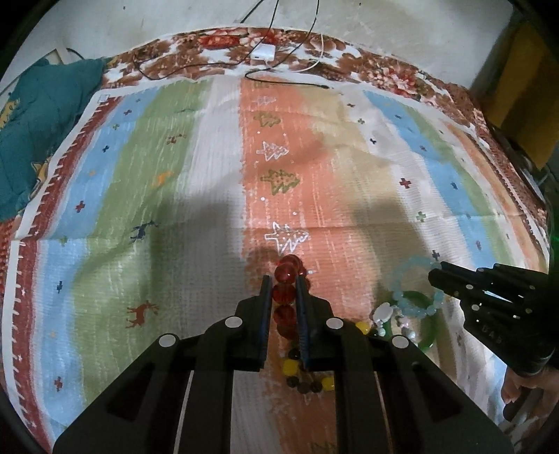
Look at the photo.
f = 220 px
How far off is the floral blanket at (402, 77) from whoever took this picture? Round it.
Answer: 0.57 metres.
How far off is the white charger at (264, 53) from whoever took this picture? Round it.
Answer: 0.48 metres.
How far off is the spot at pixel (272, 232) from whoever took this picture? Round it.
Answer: 0.21 metres.
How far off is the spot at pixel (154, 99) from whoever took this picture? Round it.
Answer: 0.32 metres.
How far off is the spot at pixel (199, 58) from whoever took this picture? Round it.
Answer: 0.43 metres.
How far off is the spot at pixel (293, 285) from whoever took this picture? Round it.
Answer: 0.12 metres.
